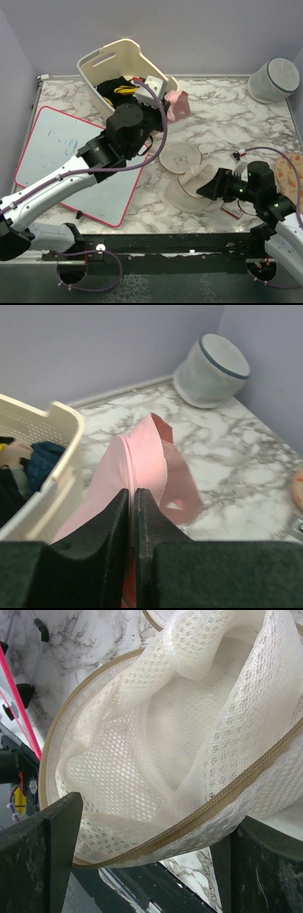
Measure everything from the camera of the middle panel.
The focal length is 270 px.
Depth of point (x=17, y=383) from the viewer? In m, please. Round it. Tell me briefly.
The z-distance from the camera to point (x=17, y=383) is 0.60 metres.
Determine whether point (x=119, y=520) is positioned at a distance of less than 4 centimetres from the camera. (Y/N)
N
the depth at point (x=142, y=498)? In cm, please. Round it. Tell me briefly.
Point (x=142, y=498) sits 12 centimetres from the camera.
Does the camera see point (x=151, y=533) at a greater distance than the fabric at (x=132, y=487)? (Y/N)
N
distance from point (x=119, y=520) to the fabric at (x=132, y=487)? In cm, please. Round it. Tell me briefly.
A string stretched from point (x=119, y=520) to the fabric at (x=132, y=487) would measure 4 centimetres.
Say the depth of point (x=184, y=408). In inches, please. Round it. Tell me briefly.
The camera sees point (x=184, y=408) at a depth of 30 inches.
